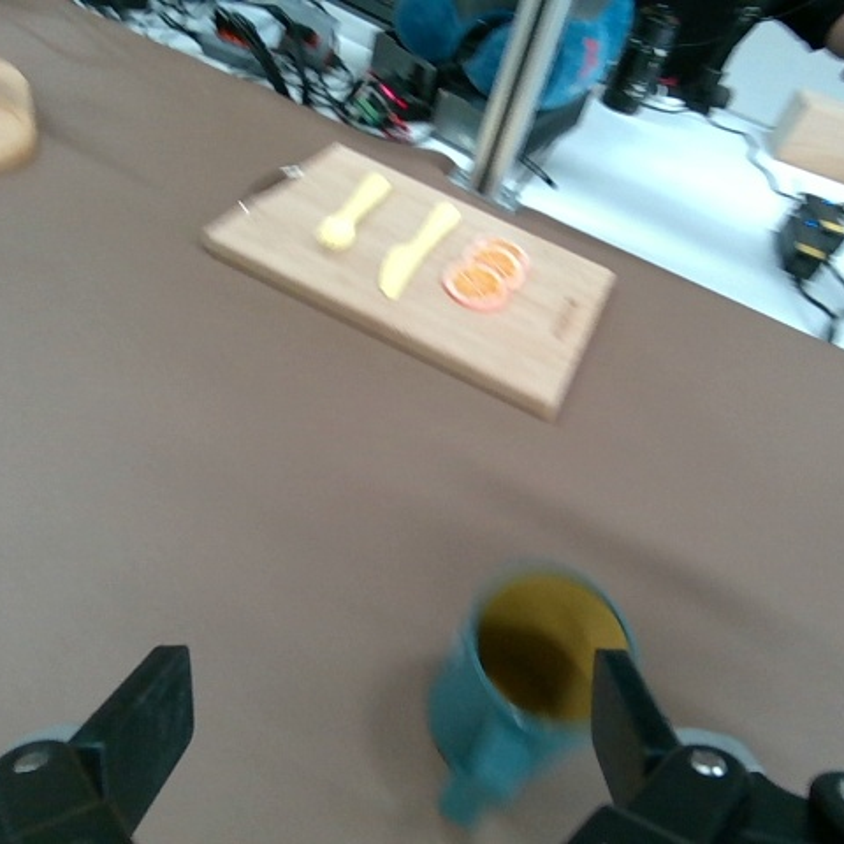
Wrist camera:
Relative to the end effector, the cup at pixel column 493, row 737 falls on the right.
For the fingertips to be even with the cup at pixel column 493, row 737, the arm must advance 0.117 metres.
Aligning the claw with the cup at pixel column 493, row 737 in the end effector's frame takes 0.035 metres right and 0.079 metres down.
